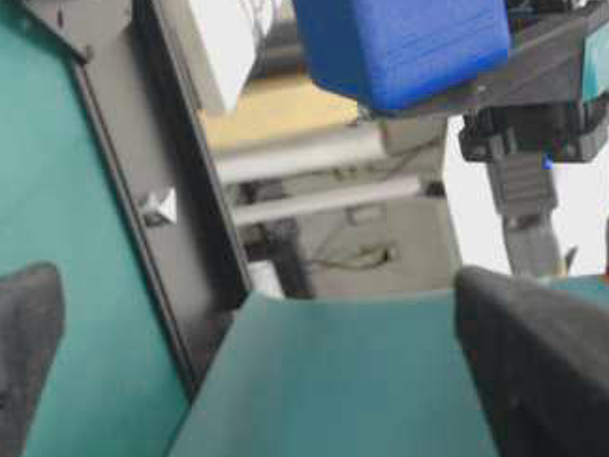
Give me the range from the camera to the block at (401,2). I need it in millimetres. A rough figure will do. Spell it out.

Two hundred eighty-seven millimetres.

How far away does point (346,134) sit from the point where this was shot (millimetres)? A rough figure will do. Spell it out.

Two thousand one hundred three millimetres.

